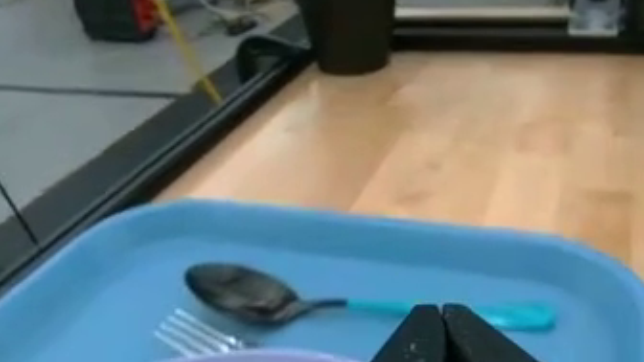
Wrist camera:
Now determine: the point at column 240, row 347 or the point at column 148, row 133, which is farther from the camera?
(a) the point at column 240, row 347
(b) the point at column 148, row 133
Answer:
b
Now determine: the point at column 173, row 339 or the point at column 102, row 127, which is farther from the camera?
(a) the point at column 102, row 127
(b) the point at column 173, row 339
Answer:
a
Now determine: the point at column 359, row 41 or the point at column 64, row 39, which is farther from the camera?
(a) the point at column 359, row 41
(b) the point at column 64, row 39
Answer:
b
Along the viewing direction, how far away is the point at column 79, row 14?
(a) 248 cm
(b) 1276 cm
(c) 739 cm
(d) 428 cm
Answer:
d
